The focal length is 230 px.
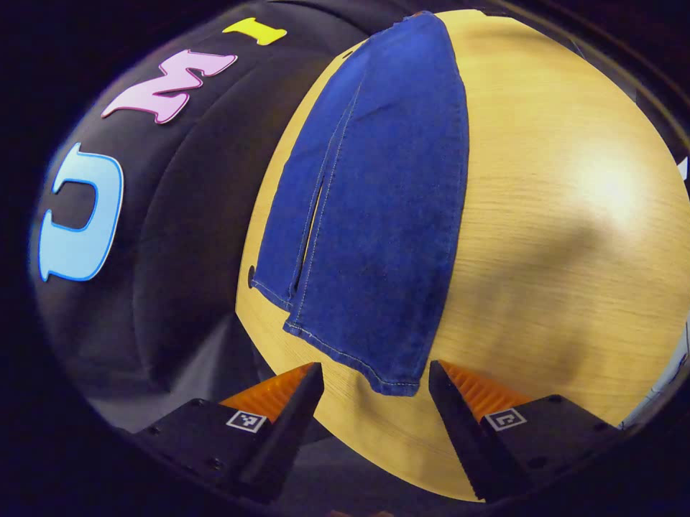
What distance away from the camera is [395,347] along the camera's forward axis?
158 millimetres

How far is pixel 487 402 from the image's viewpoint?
68mm

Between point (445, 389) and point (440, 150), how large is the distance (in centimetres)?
19.1

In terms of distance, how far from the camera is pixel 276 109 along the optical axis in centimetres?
48.2

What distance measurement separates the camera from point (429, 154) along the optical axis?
0.529 ft

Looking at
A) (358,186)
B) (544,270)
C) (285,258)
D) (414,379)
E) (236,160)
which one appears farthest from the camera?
(236,160)

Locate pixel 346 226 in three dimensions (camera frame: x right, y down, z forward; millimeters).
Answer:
(1, -36, 228)

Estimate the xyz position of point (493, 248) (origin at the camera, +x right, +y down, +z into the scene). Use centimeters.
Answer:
(8.8, -0.8, 11.7)

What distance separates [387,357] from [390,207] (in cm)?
13.8

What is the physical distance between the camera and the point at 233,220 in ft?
1.605

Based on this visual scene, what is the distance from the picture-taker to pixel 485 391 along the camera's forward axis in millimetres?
78

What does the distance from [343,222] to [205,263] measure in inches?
15.21

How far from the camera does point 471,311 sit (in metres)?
0.121

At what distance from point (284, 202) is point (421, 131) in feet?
0.865

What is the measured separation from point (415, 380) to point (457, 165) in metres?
0.182

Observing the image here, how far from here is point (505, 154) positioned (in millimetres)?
113

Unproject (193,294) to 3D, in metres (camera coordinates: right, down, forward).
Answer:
(-0.347, 0.089, 0.435)

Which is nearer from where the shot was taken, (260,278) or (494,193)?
(494,193)

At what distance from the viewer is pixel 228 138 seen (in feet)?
1.397

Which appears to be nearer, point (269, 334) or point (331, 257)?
point (331, 257)

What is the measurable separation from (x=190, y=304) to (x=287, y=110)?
61.1 centimetres

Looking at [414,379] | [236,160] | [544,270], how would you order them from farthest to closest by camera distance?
[236,160] → [414,379] → [544,270]

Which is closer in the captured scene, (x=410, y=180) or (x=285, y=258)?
(x=410, y=180)
